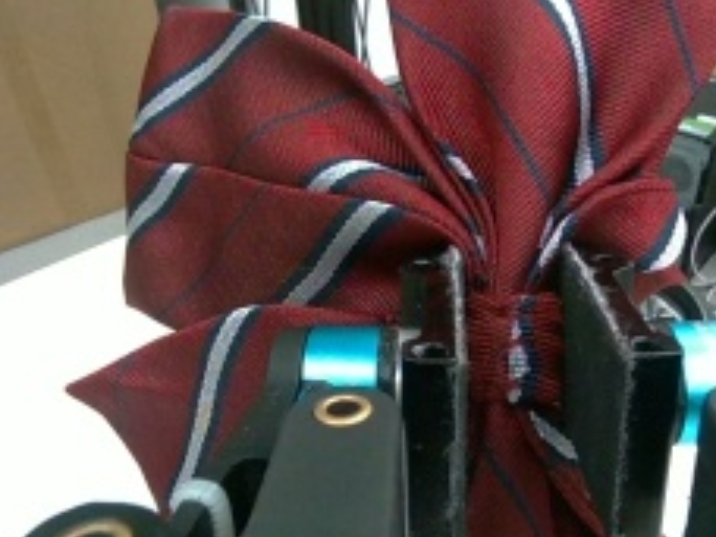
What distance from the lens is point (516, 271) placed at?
0.105 metres

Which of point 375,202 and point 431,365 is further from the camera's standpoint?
point 375,202

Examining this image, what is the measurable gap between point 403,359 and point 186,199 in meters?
0.066

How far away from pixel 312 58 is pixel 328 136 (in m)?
0.013

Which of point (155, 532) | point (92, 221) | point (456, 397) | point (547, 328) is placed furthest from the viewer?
point (92, 221)

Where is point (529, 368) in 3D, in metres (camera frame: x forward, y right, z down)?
(0.103, 0.027, 0.016)

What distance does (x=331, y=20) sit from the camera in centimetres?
126.8

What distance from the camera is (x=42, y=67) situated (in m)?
1.733

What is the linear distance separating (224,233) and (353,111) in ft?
0.109

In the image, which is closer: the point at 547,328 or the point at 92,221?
the point at 547,328

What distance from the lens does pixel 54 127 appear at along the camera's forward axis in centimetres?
180.5

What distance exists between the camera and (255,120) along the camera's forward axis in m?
0.121

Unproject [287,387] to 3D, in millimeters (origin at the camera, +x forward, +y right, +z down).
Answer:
(81, -8, 14)

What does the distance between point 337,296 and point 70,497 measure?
0.994 feet

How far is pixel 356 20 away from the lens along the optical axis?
4.172ft

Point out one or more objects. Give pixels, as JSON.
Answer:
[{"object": "striped bow tie", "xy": [434, 196]}]

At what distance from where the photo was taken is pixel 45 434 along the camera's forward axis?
39.9 cm

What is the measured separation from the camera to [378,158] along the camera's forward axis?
11.5 cm
